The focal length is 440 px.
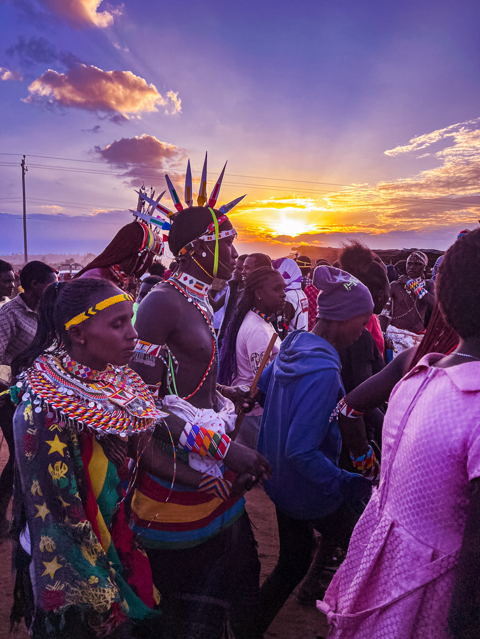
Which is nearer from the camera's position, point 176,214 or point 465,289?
point 465,289

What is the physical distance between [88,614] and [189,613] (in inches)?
29.9

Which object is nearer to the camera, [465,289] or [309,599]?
[465,289]

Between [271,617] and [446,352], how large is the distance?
1.91 meters

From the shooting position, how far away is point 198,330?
2.55m

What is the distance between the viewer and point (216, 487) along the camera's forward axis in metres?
2.05

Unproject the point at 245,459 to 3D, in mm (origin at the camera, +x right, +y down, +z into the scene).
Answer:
(26, 639, 1992)

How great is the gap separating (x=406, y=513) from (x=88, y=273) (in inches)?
98.3

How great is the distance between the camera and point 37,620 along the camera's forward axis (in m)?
1.44

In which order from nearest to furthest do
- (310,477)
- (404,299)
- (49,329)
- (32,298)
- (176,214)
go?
(49,329) → (310,477) → (176,214) → (32,298) → (404,299)

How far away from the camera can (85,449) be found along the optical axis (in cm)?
162

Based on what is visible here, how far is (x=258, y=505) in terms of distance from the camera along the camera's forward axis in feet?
16.4

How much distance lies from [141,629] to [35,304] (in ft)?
10.4

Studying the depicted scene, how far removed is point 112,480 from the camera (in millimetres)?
1722

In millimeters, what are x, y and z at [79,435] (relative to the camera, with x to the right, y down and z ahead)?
(-592, 428, 1613)

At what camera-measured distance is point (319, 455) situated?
2314 mm

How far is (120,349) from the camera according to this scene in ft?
5.80

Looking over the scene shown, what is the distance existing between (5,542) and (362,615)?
3.82m

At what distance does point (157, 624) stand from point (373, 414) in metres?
1.85

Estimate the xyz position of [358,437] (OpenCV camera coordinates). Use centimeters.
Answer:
(67, 67, 247)

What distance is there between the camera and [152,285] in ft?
22.3

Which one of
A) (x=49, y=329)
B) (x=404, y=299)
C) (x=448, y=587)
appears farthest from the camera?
(x=404, y=299)

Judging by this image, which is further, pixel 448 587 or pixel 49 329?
pixel 49 329
